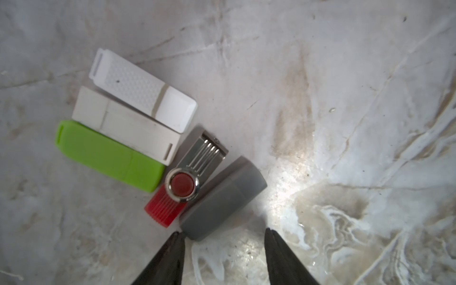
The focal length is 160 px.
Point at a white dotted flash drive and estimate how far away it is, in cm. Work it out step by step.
Pixel: (116, 75)
Opposite edges: (132, 106), (150, 74)
Apparent size = √((150 - 132)² + (106 - 74)²) = 37 px
Physical size ≈ 1.6 cm
Depth = focal length · physical size / apparent size = 160 · 1.6 / 37 = 6.9 cm
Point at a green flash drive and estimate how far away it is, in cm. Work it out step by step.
Pixel: (89, 147)
Opposite edges: (100, 172), (115, 141)
Apparent size = √((115 - 100)² + (172 - 141)²) = 34 px
Physical size ≈ 1.6 cm
Depth = focal length · physical size / apparent size = 160 · 1.6 / 34 = 7.5 cm
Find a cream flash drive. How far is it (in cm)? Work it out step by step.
Pixel: (97, 112)
Opposite edges: (117, 141), (133, 110)
Apparent size = √((133 - 117)² + (141 - 110)²) = 35 px
Physical size ≈ 1.6 cm
Depth = focal length · physical size / apparent size = 160 · 1.6 / 35 = 7.3 cm
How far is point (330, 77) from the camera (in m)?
0.085
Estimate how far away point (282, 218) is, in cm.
9.4
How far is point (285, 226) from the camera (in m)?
0.095
